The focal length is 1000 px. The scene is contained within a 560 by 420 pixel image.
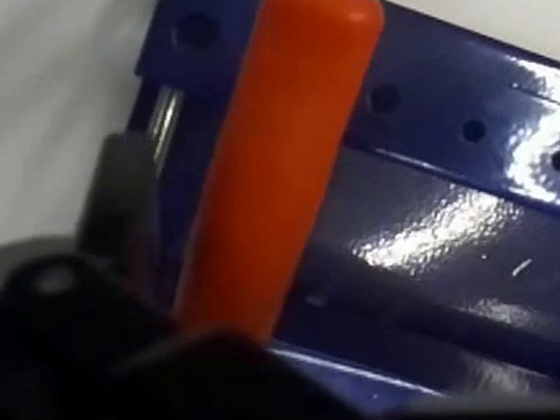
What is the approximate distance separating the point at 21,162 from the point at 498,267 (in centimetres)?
14.4

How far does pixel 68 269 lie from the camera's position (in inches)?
4.34

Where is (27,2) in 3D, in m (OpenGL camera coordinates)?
(-0.075, 0.062, -0.292)

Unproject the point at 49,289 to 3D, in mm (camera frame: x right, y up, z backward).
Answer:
(-24, -8, -107)

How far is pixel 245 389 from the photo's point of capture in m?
0.09

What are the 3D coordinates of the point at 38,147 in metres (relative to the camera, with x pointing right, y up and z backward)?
(-0.072, 0.019, -0.296)

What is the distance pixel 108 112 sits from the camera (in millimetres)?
297

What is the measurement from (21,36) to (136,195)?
178mm

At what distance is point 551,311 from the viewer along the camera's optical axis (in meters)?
0.30

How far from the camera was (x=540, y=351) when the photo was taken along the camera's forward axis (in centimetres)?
30.2

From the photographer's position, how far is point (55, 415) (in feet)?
0.34

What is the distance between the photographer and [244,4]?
0.26 metres

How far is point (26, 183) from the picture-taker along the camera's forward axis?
297mm

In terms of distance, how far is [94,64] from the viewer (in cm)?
29.6
